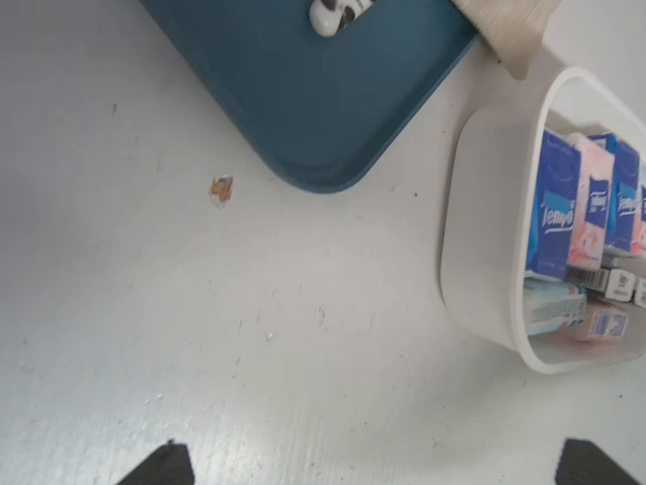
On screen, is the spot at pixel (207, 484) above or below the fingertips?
Below.
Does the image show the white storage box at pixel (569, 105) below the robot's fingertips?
No.
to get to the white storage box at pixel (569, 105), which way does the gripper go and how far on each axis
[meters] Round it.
Right by 0.14 meters, up by 0.03 meters, forward by 0.20 meters.
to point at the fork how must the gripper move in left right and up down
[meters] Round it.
Left by 0.00 meters, up by 0.09 meters.
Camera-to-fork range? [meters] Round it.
0.18 meters.
